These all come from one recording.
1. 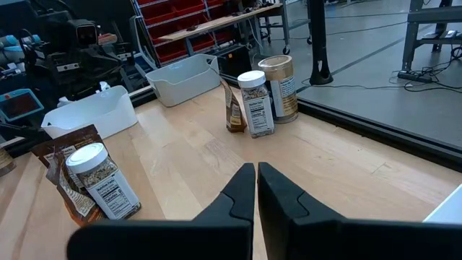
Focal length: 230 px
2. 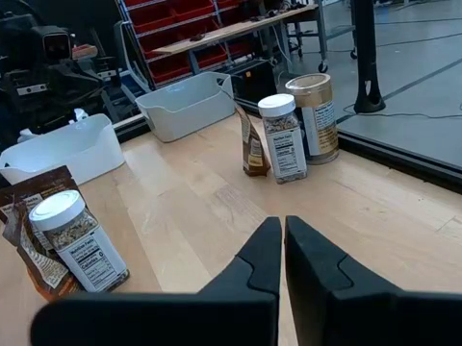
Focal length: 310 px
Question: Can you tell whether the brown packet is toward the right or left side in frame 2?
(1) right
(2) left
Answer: (2)

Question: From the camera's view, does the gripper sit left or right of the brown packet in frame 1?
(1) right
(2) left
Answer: (1)

